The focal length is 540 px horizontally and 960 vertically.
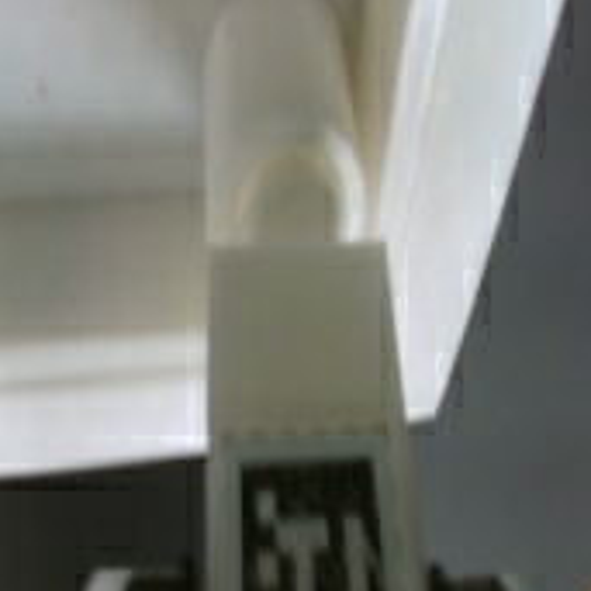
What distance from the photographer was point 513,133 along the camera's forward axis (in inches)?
4.30

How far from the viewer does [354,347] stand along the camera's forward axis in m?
0.077

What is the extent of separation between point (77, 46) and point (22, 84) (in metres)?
0.014

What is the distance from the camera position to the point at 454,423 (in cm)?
21.4

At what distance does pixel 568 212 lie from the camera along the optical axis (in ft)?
0.546

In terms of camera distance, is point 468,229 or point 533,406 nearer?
point 468,229

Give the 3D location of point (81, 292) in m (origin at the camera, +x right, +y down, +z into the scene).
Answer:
(-0.050, 0.000, 0.127)

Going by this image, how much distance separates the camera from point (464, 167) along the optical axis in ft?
0.367

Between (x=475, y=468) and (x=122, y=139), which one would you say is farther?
(x=475, y=468)

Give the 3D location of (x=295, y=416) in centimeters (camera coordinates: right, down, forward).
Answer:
(0.0, 0.9, 7.3)

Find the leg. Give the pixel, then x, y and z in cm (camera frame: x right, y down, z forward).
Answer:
(305, 354), at (0.1, 0.5, 7.6)

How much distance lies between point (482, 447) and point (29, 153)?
6.99 inches

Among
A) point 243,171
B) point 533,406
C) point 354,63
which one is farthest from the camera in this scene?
point 533,406

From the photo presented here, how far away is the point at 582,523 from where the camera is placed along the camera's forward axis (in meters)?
0.271

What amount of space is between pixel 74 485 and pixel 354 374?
6.39 inches

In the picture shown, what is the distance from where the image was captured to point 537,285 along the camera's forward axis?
181mm

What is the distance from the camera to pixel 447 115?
4.14 inches

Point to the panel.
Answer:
(57, 146)
